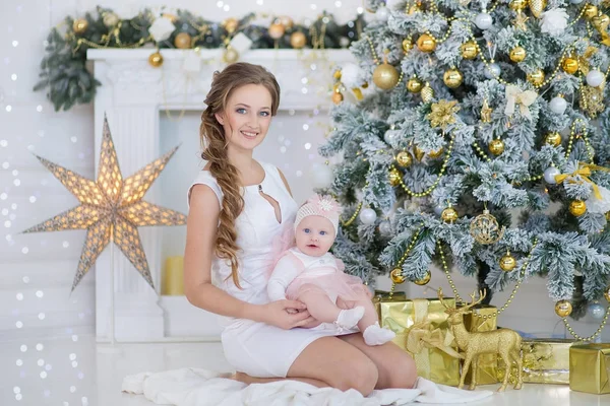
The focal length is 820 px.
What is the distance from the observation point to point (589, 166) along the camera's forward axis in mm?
2951

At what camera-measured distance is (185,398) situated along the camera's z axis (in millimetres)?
2496

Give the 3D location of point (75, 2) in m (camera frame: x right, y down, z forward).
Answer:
(-1.13, -0.99, 4.07)

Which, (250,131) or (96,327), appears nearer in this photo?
(250,131)

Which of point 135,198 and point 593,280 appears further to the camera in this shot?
point 135,198

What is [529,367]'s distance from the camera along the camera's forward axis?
2914 mm

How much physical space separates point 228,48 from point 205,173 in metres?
1.49

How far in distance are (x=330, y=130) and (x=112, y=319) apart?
1.36m

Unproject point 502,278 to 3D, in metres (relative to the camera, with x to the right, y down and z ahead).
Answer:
(0.72, 0.27, 2.98)

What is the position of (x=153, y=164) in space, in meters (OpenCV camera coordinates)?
(-0.70, -0.17, 3.77)

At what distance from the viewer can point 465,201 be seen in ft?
10.6

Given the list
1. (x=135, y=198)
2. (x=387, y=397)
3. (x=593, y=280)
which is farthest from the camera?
(x=135, y=198)

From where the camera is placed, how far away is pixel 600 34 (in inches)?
122

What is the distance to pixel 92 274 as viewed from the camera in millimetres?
4156

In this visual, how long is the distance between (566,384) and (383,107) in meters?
1.30

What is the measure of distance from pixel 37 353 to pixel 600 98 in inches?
100

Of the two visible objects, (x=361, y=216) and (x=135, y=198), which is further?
(x=135, y=198)

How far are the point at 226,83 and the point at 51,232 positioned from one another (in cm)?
188

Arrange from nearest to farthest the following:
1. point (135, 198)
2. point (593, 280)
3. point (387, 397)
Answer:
point (387, 397) < point (593, 280) < point (135, 198)

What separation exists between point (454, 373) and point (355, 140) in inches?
38.3

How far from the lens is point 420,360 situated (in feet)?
9.32

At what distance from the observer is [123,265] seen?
158 inches

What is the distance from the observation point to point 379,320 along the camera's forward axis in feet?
9.39
